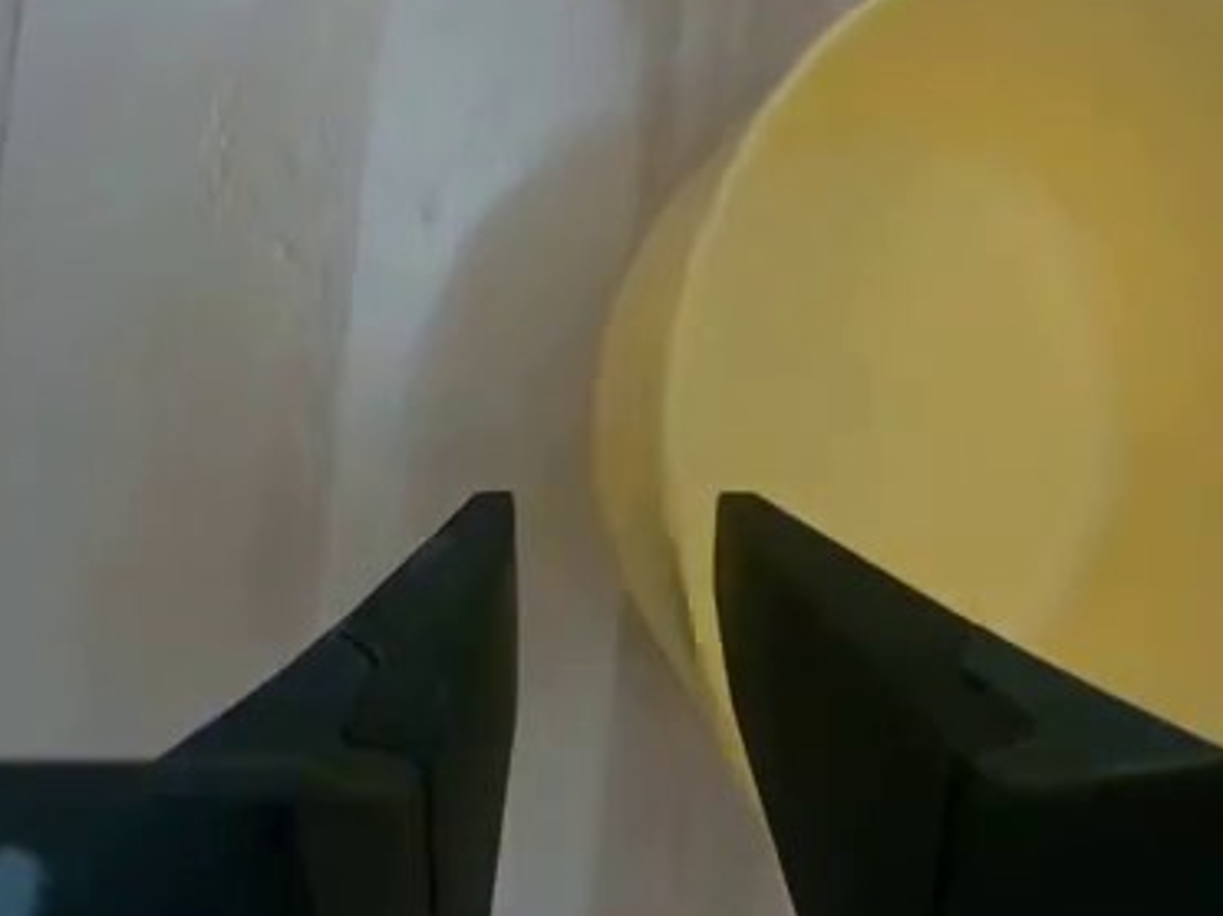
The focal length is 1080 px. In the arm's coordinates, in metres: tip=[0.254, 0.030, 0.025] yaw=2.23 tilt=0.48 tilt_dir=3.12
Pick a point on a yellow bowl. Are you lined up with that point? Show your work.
Yellow bowl: at (1033, 317)
Going straight down, the gripper lands at: (500, 481)
Error right in the picture ≈ 0.083 m
Error up in the picture ≈ 0.024 m
Picture right, in the arm's axes = (cos(yaw), sin(yaw)) = (cos(2.23), sin(2.23)) = (-0.612, 0.790)
Picture up, in the arm's axes = (-sin(yaw), cos(yaw)) = (-0.790, -0.612)
Move = error right × picture right + error up × picture up = 0.083 × (-0.612, 0.790) + 0.024 × (-0.790, -0.612) = (-0.070, 0.051) m
Target = tip + move = (0.254, 0.030) + (-0.070, 0.051) = (0.184, 0.081) m
Distance to move = √((-0.070)² + 0.051²) = 0.087 m
Lined up (within 0.02 m)? 0.087 ≥ 0.02, so no
